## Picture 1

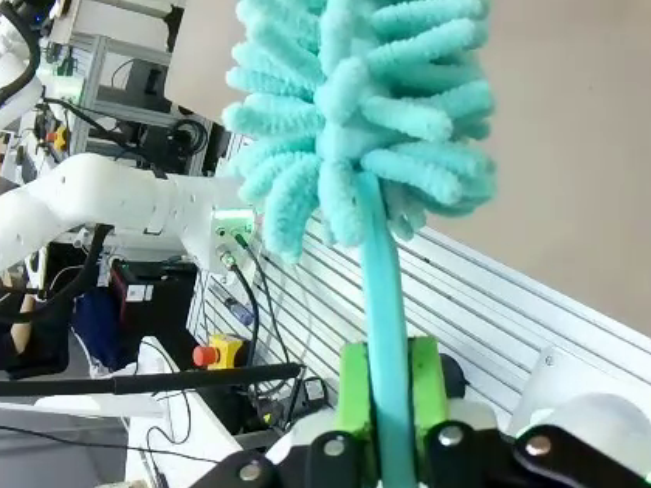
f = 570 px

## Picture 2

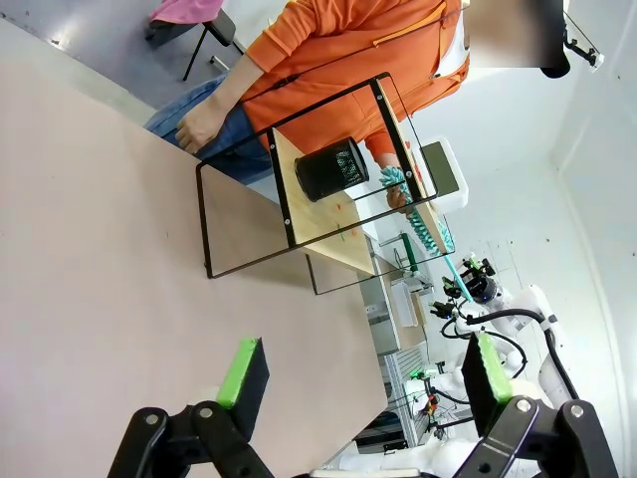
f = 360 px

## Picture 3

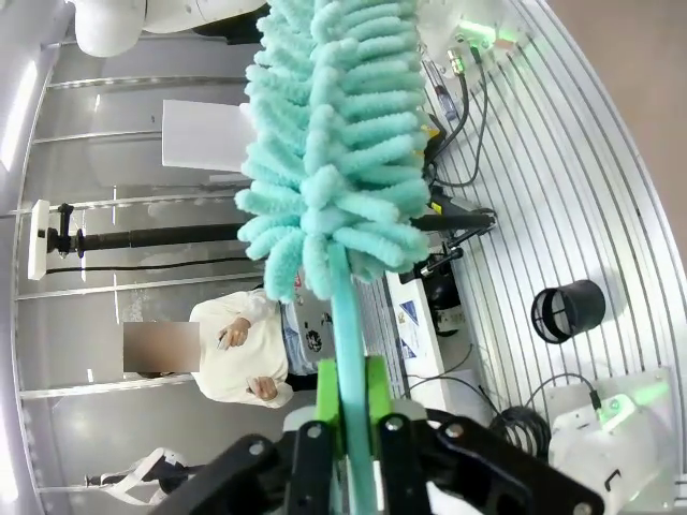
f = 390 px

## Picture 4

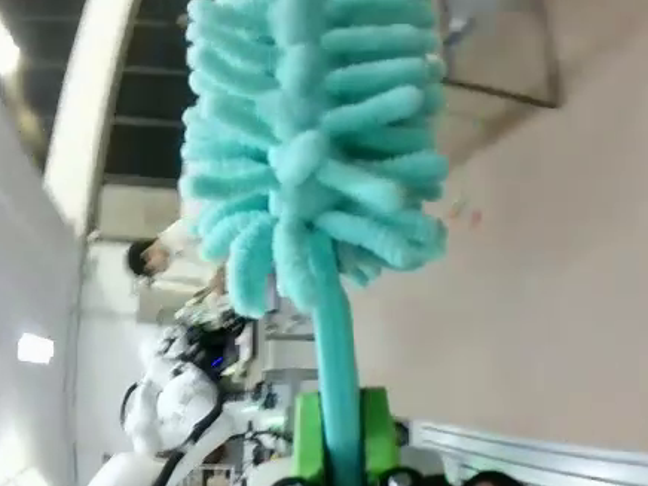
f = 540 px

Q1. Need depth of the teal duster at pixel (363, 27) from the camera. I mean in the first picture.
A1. 123 mm.

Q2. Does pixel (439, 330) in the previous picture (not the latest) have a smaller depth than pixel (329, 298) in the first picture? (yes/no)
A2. Yes.

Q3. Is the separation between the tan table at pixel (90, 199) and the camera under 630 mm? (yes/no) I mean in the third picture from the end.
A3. Yes.

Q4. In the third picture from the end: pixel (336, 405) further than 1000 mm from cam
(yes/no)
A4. No.

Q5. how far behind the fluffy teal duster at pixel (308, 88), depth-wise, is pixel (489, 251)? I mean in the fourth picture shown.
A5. 732 mm.

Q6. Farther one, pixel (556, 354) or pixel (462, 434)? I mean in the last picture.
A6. Pixel (462, 434).

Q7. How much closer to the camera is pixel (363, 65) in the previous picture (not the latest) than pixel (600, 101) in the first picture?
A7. 292 mm.

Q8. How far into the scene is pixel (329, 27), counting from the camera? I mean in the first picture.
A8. 121 mm.

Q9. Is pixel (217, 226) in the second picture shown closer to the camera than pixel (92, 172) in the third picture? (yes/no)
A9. Yes.

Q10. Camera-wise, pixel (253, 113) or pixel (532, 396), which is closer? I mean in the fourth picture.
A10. Pixel (253, 113).

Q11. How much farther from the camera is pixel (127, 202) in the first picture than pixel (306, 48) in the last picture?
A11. 695 mm.

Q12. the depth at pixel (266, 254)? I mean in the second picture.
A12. 790 mm.

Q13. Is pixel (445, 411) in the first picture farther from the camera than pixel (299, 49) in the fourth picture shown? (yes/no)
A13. No.

